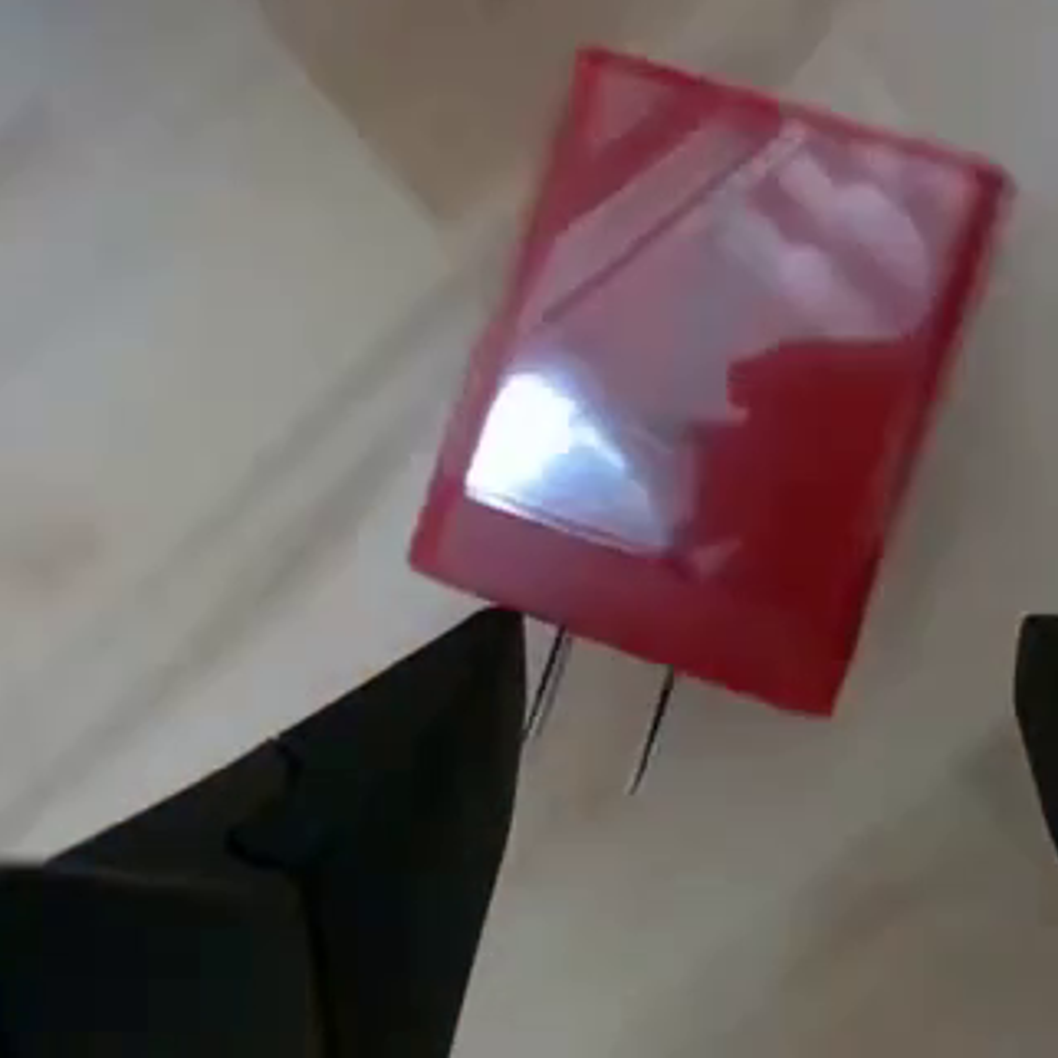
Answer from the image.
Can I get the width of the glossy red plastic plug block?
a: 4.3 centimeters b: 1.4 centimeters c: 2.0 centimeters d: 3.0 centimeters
a

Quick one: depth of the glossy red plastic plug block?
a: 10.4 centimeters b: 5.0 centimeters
a

